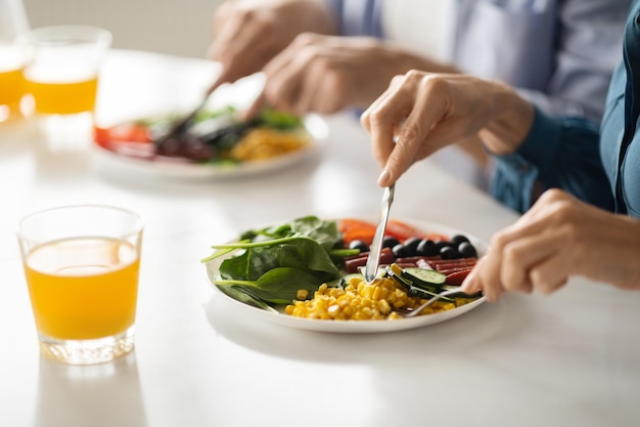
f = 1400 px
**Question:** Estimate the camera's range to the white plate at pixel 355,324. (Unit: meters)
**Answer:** 1.30 m.

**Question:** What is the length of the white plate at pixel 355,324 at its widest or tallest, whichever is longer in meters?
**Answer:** 0.25 m.

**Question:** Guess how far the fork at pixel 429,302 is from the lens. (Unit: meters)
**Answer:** 1.31 m.

